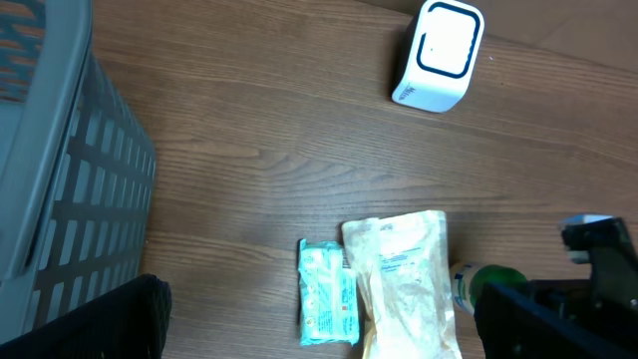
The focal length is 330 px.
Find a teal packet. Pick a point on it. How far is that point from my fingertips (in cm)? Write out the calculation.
Where the fingertips would meet: pixel (317, 294), depth ≈ 9.5 cm
Teal packet: pixel (329, 323), depth ≈ 38.4 cm
Ahead = object depth − fingertip depth = 38.4 − 9.5 = 28.9 cm
Right of the fingertips ≈ 1.2 cm
Down from the fingertips ≈ 13.7 cm
Distance = √(ahead² + right² + down²) = √(28.9² + 1.2² + 13.7²) = 32.0 cm
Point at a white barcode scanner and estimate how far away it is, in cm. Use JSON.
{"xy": [444, 33], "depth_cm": 41.4}
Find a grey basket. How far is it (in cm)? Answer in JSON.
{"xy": [78, 153], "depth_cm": 18.3}
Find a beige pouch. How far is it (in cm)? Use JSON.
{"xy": [397, 244], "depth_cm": 42.3}
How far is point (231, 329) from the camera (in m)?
0.393
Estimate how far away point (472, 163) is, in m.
0.481
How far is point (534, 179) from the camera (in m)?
0.495
